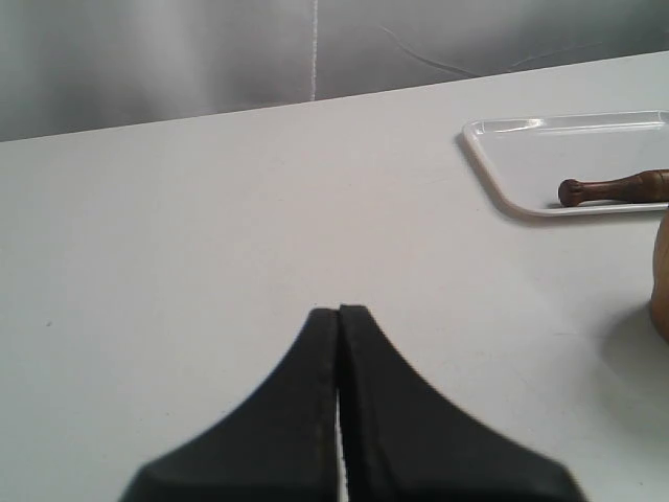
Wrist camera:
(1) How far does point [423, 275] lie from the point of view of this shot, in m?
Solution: 0.379 meters
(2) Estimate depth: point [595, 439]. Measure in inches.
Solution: 11.4 inches
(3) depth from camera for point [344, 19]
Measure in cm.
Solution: 63.2 centimeters
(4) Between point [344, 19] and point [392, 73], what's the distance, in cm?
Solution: 10.3 centimeters
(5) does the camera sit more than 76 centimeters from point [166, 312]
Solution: no
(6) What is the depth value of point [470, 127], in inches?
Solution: 20.4 inches
